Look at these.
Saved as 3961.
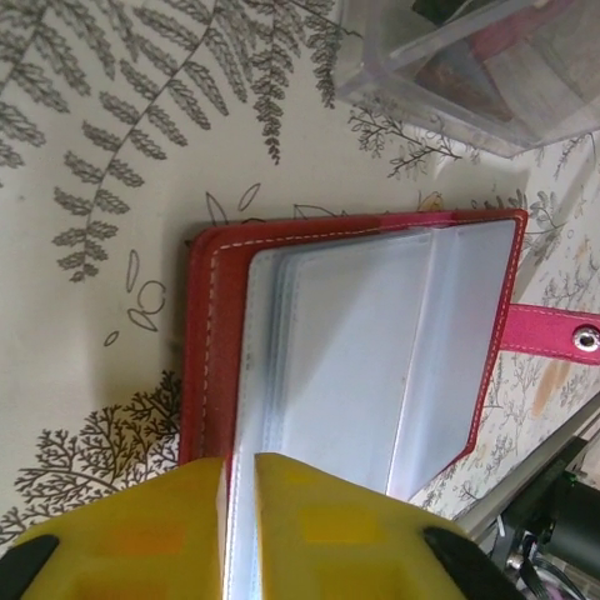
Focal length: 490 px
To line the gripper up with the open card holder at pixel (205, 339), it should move 0.7 cm to the left and 2.7 cm up.
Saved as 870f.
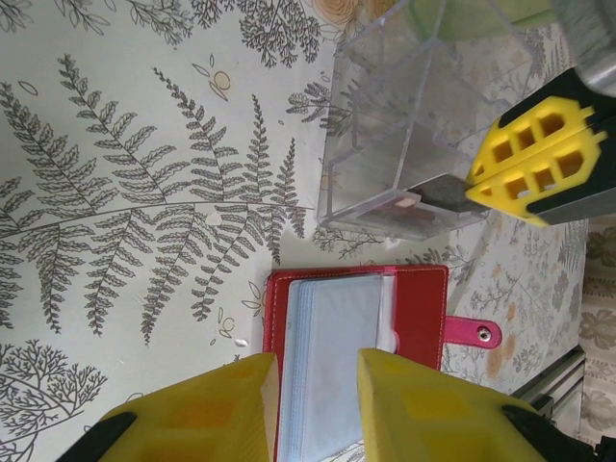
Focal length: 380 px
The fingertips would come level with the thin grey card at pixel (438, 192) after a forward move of 10.3 cm.
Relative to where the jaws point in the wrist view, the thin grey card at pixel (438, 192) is 0.9 cm up.
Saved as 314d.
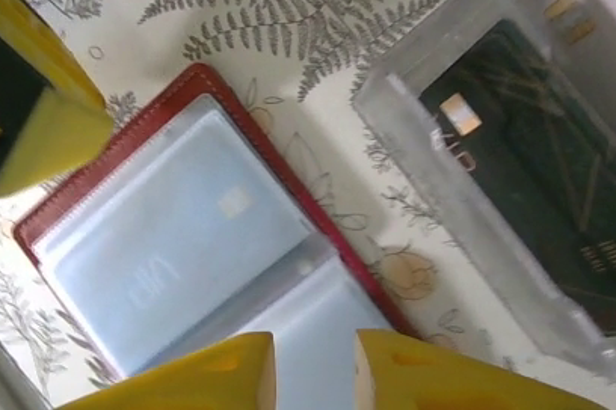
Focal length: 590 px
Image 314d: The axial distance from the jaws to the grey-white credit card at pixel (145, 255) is 10.4 cm.
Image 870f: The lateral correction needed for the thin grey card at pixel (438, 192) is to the right.
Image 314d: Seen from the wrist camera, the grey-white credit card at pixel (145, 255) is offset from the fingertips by 5.8 cm to the left.
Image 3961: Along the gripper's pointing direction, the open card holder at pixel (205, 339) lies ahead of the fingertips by 0.7 cm.
